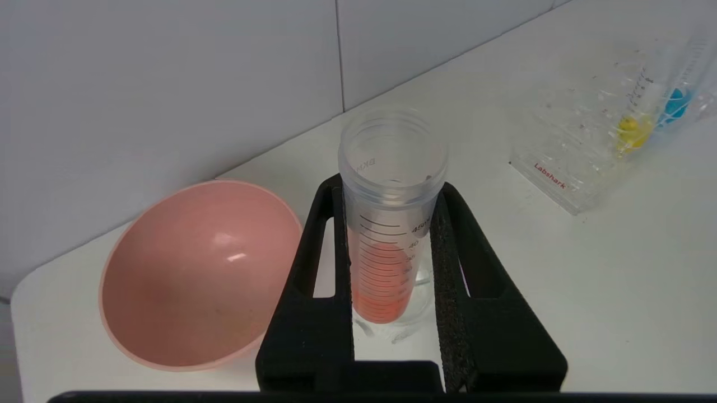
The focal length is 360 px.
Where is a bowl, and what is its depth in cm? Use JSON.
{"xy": [200, 261], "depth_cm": 32.9}
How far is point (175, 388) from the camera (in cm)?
29.4
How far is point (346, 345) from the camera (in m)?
0.07
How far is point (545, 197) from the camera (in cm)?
37.9
